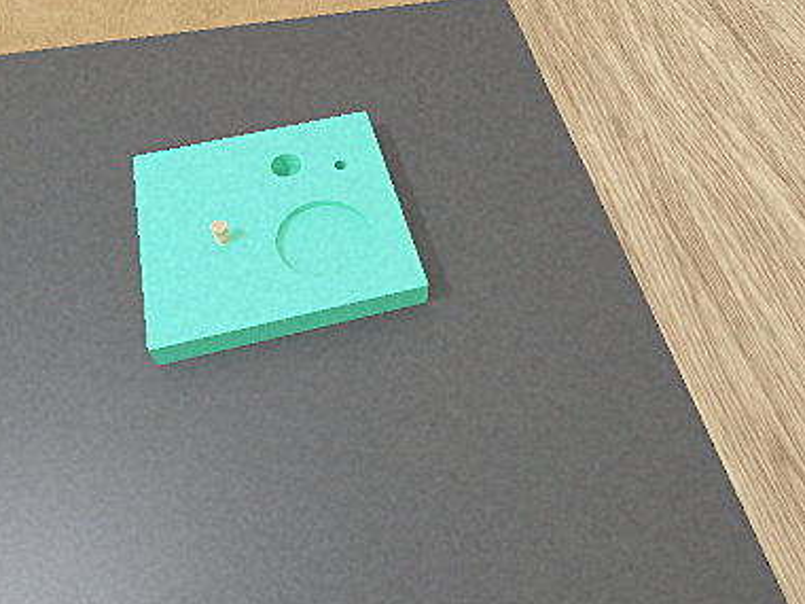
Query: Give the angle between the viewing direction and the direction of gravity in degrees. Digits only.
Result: 31
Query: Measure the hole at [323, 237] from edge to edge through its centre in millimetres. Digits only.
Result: 53
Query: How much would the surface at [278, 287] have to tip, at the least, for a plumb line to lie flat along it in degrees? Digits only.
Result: 90
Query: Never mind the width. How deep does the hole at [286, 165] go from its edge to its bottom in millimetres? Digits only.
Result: 13
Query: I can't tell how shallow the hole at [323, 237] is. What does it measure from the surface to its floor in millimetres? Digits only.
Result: 5
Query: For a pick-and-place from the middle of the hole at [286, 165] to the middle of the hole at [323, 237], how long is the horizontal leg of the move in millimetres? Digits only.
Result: 59
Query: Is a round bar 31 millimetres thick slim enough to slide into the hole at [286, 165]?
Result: No
